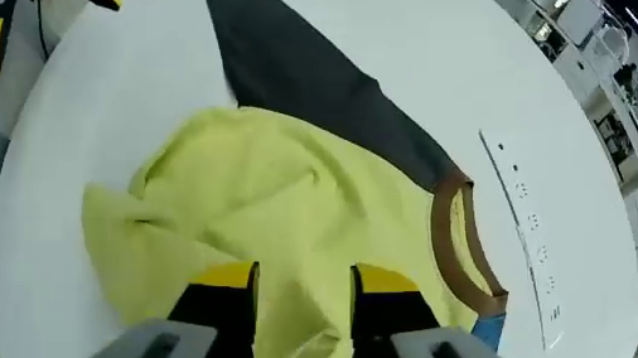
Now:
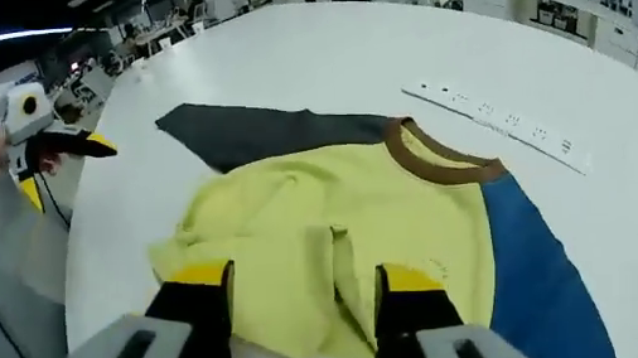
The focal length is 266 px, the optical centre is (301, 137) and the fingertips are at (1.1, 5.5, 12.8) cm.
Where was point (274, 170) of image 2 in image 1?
[298, 144]
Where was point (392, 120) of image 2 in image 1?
[455, 170]
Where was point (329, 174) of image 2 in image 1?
[357, 198]
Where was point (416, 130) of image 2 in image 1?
[469, 203]
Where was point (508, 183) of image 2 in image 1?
[497, 325]
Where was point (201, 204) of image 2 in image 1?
[187, 135]
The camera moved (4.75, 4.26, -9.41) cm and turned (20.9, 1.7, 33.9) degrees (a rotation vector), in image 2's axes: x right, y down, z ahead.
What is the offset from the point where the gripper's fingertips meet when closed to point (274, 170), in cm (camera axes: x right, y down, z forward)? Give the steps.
In image 1: (298, 144)
Lens distortion: small
Corrected for the turn = (298, 144) rotated by (-20.9, -1.7, -33.9) degrees = (324, 244)
Shift in y = 244 − 170 = 74 px
Pixels from centre = 244 − 137 = 107 px
Depth = (focal length × move down − pixels from centre × move ahead) / shift = (266 × 4.26 − 107 × (-9.41)) / 74 = (1133.16 − (-1006.87)) / 74 = 2140.03 / 74 = 28.9 cm
Right of the camera = (x − centre x) × depth / focal length = (274 − 301) × 28.9 / 266 = -2.9 cm
Down from the camera = (y − centre y) × depth / focal length = (170 − 137) × 28.9 / 266 = 3.6 cm
From the fingertips = (right, down, depth) − fingertips = (-2.9, 3.6, 28.9) − (1.1, 5.5, 12.8) = (-4.0, -1.9, 16.1) cm
Between the fingers? no
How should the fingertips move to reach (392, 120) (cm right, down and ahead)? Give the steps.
In image 1: (455, 170)
Lens distortion: too large to triangulate
Estimated depth ≈ 31.0 cm
Right of the camera ≈ 11.1 cm
Down from the camera ≈ -2.1 cm
From the fingertips = (right, down, depth) − fingertips = (11.1, -2.1, 31.0) − (1.1, 5.5, 12.8) = (10.0, -7.6, 18.2) cm
Between the fingers? no
